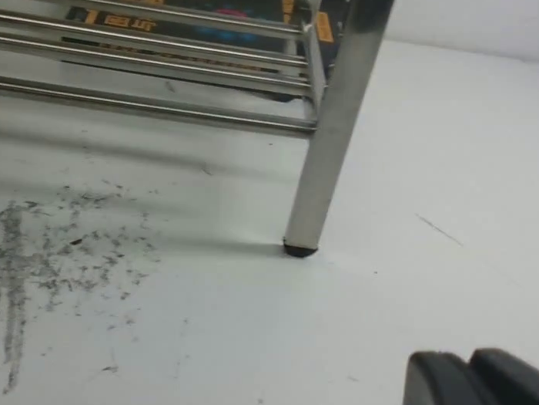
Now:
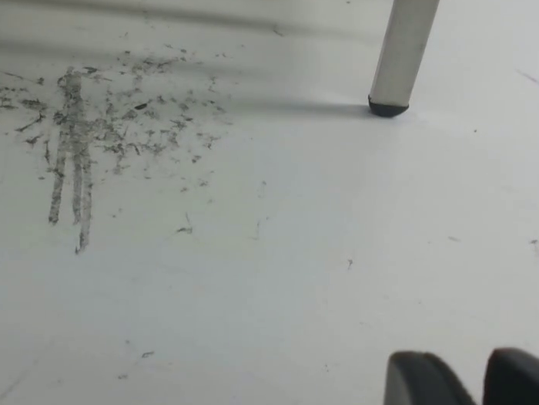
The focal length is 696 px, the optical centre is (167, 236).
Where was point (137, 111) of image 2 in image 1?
[72, 246]
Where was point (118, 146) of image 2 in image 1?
[53, 282]
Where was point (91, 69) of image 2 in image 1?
[31, 204]
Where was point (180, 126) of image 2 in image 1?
[112, 263]
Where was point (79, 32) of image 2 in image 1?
[23, 165]
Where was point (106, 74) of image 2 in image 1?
[46, 208]
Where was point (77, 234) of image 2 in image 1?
[6, 374]
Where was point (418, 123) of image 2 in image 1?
[327, 264]
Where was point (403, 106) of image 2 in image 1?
[313, 249]
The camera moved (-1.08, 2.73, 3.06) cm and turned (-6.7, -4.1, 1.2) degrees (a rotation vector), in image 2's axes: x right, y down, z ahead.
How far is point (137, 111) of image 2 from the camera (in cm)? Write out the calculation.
In image 1: (72, 246)
Lens distortion: small
Without the rotation = (72, 246) rotated by (6.7, 4.1, -1.2) degrees = (121, 166)
Disparity in y = 166 - 111 = 55 px
Pixels from centre = 166 - 236 = -70 px
Depth = (focal length * move down - pixels from centre * move ahead) / disparity = (696 * 2.73 - (-70) * 3.06) / 55 = (1900.08 - (-214.2)) / 55 = 2114.28 / 55 = 38.4 cm
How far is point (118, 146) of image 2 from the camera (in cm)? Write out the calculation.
In image 1: (53, 282)
Lens distortion: small
Without the rotation = (53, 282) rotated by (6.7, 4.1, -1.2) degrees = (104, 202)
Disparity in y = 202 - 146 = 56 px
Pixels from centre = 202 - 236 = -34 px
Depth = (focal length * move down - pixels from centre * move ahead) / disparity = (696 * 2.73 - (-34) * 3.06) / 56 = (1900.08 - (-104.04)) / 56 = 2004.12 / 56 = 35.8 cm
